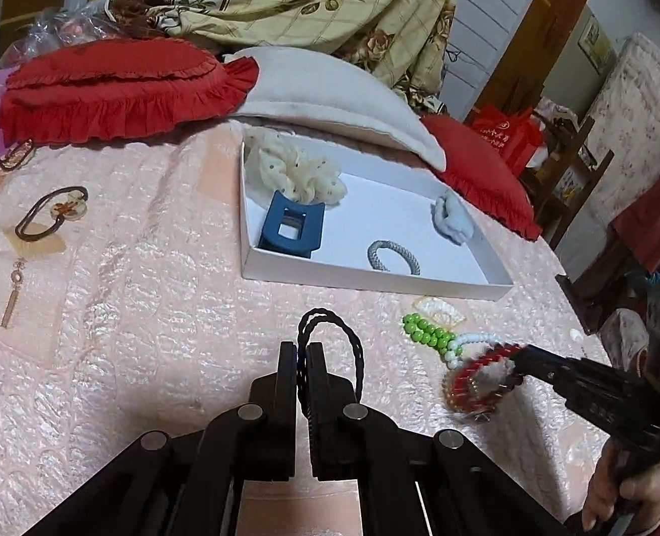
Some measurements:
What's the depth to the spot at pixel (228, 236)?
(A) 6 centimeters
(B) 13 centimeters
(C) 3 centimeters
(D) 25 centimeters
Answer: D
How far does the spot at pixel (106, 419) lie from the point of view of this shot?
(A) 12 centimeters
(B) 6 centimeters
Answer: A
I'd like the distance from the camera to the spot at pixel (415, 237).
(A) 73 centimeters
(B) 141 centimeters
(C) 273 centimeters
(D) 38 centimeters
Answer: D
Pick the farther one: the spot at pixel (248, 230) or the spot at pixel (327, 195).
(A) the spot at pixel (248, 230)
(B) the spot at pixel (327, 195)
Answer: B
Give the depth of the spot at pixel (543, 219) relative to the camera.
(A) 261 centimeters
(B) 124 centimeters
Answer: B
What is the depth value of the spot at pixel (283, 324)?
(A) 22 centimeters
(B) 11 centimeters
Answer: A
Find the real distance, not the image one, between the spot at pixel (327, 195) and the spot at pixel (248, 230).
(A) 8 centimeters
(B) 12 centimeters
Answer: B
